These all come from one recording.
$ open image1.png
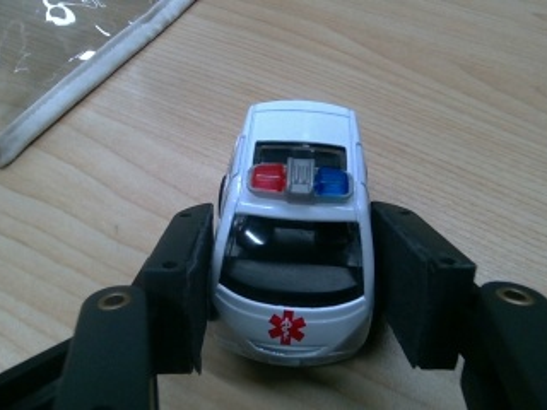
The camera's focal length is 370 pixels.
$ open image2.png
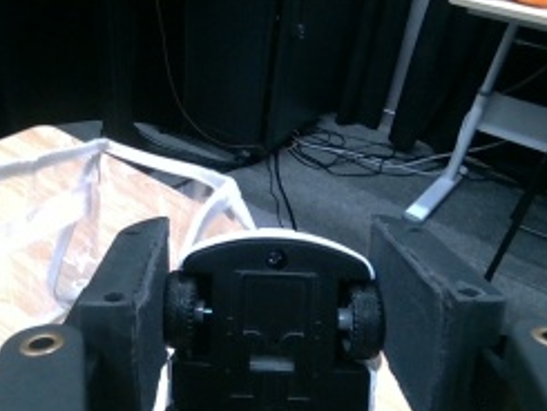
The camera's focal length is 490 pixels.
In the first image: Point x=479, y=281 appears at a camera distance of 112 mm.
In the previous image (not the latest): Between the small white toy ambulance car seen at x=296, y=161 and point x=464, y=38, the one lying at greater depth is point x=464, y=38.
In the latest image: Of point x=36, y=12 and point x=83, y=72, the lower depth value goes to point x=36, y=12.
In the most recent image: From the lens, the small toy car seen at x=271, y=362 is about 91 mm away.
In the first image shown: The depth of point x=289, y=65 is 162 mm.
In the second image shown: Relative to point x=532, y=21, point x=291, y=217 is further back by 339 mm.
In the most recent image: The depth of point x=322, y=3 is 1686 mm.
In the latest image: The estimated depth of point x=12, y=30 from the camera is 1266 mm.
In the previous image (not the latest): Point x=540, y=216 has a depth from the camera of 124 mm.
